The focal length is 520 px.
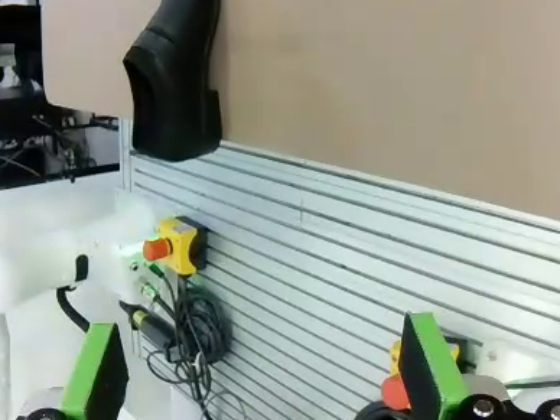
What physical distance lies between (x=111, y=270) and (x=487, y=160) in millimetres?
744

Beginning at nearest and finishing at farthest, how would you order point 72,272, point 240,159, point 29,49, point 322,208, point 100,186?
point 322,208
point 240,159
point 72,272
point 100,186
point 29,49

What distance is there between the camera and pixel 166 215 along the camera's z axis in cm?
98.1

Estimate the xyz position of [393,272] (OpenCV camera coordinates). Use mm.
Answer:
(138, 76, 628)

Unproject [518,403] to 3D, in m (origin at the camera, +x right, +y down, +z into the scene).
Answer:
(0.247, 0.201, 0.478)

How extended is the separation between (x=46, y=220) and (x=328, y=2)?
0.98 metres

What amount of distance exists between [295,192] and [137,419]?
2.272ft

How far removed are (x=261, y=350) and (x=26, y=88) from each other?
8.999 feet

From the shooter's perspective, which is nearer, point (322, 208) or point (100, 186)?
point (322, 208)

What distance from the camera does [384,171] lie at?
44.6cm

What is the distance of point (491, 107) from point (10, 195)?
1124mm

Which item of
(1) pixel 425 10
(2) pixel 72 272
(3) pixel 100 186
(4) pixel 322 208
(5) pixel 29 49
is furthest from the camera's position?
(5) pixel 29 49

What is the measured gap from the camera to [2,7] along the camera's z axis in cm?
178.7

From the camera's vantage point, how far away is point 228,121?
58.2 centimetres

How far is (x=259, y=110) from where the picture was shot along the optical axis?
0.54m

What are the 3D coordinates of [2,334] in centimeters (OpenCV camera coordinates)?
(-46.2, 21.4, 77.7)

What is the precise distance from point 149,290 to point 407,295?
1.727 feet

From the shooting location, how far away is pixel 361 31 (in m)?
0.43

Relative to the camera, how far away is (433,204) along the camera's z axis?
56.8cm

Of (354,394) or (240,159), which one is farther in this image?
(240,159)

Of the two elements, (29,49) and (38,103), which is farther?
(38,103)

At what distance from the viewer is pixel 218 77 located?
57.9 cm

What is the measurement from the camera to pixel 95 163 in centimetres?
303.1
